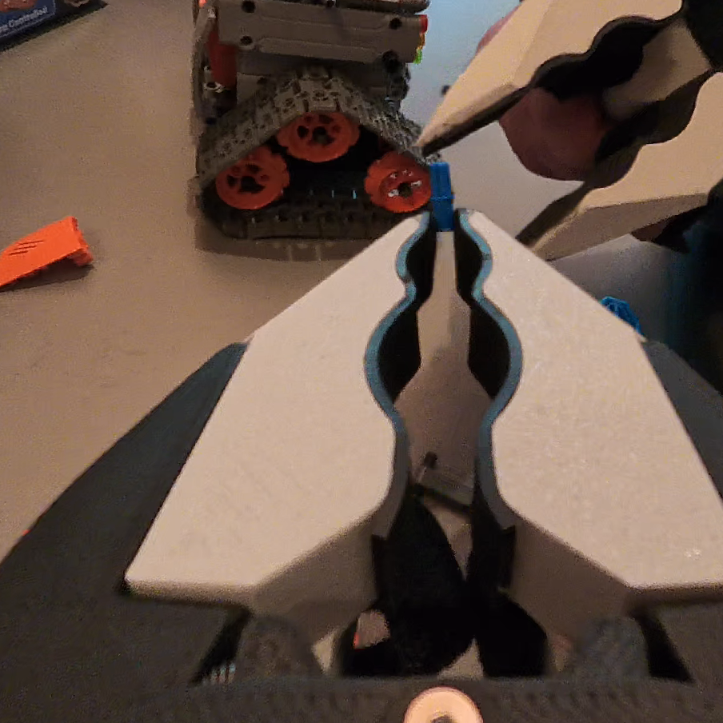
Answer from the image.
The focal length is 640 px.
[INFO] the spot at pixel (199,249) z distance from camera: 32.4 cm
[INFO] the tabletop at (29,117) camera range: 36.1 cm
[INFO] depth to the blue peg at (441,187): 13.9 cm
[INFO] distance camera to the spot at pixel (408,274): 11.2 cm
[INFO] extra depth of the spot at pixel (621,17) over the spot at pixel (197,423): 7.1 cm
